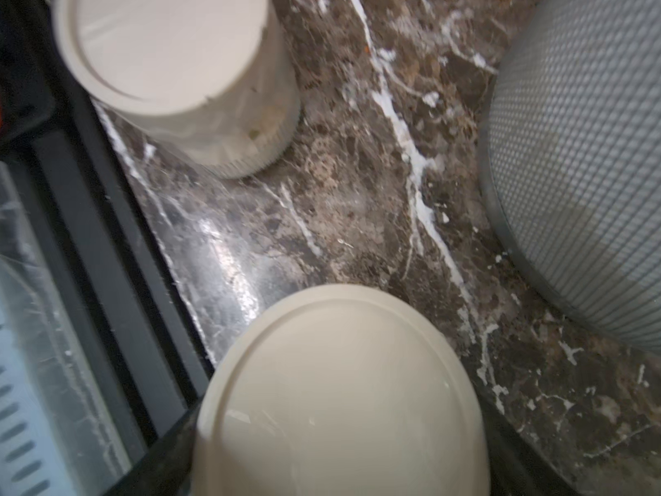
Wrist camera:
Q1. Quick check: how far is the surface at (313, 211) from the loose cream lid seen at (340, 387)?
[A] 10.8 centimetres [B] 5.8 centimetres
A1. [A] 10.8 centimetres

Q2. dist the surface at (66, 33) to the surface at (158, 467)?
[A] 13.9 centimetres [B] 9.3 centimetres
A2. [A] 13.9 centimetres

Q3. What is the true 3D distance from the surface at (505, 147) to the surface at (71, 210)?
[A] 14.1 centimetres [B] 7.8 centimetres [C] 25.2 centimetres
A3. [C] 25.2 centimetres

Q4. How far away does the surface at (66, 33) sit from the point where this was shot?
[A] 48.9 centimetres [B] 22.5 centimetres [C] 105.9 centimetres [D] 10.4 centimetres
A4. [D] 10.4 centimetres

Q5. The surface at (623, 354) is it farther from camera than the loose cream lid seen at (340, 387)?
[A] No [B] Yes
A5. [B] Yes

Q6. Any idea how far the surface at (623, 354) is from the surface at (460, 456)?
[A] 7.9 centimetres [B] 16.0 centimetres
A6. [B] 16.0 centimetres

